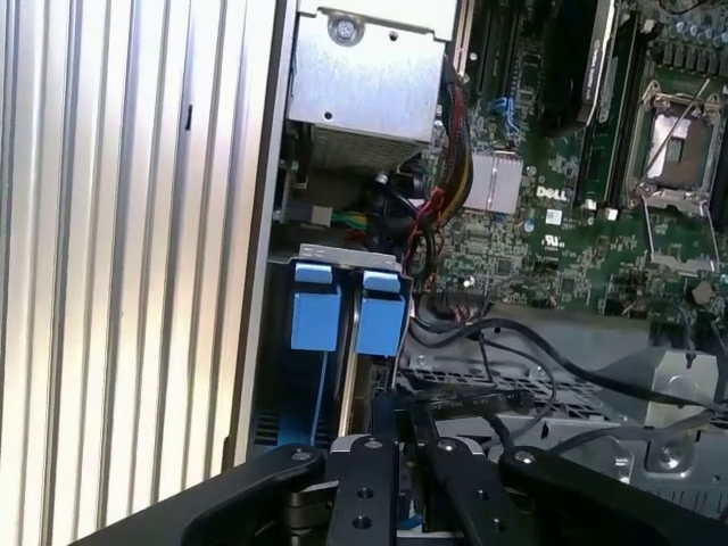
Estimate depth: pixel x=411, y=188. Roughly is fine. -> about 12 inches
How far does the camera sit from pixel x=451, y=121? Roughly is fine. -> about 11 inches
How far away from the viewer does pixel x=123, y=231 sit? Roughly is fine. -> about 13 inches
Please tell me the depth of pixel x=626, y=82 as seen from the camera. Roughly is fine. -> about 13 inches
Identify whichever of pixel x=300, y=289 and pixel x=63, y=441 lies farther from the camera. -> pixel x=63, y=441
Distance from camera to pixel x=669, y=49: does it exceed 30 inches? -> no
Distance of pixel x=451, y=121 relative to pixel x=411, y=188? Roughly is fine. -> about 2 inches
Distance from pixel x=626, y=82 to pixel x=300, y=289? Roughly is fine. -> about 12 inches
